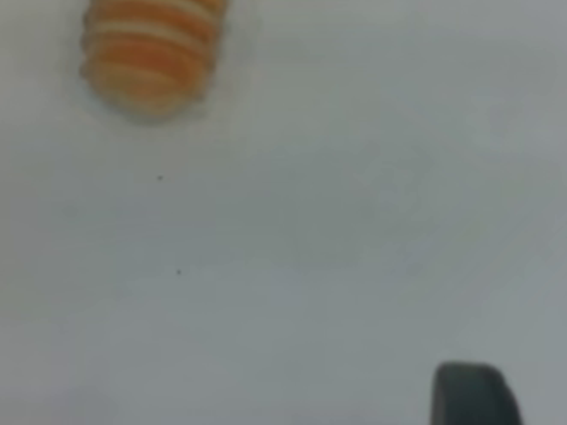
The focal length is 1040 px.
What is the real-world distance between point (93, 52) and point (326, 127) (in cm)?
11.0

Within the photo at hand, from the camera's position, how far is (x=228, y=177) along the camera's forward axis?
1.517 feet

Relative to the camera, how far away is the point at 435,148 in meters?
0.47

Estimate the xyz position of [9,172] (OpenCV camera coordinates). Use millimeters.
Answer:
(-121, -18, 459)

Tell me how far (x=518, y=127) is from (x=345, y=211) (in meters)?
0.09

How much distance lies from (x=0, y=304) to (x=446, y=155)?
0.20 m

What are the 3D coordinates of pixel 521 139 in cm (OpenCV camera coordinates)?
(10.8, -3.3, 47.6)

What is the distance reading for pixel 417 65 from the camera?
1.608ft

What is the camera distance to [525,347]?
43.7cm

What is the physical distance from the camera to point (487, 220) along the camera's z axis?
45.9 cm

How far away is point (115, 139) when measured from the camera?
46.7cm

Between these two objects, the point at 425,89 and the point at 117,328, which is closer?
the point at 117,328

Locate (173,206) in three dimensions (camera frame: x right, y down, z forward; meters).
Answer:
(-0.048, -0.003, 0.455)

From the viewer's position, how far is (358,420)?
42.1 centimetres

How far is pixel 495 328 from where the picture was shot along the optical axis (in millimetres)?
440

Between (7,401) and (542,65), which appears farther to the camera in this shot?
(542,65)

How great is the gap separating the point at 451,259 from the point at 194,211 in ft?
0.37

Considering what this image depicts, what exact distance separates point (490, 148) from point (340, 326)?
0.363 ft

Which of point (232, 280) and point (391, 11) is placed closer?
point (232, 280)

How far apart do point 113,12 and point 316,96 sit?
0.10 metres

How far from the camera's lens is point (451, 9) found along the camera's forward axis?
503mm
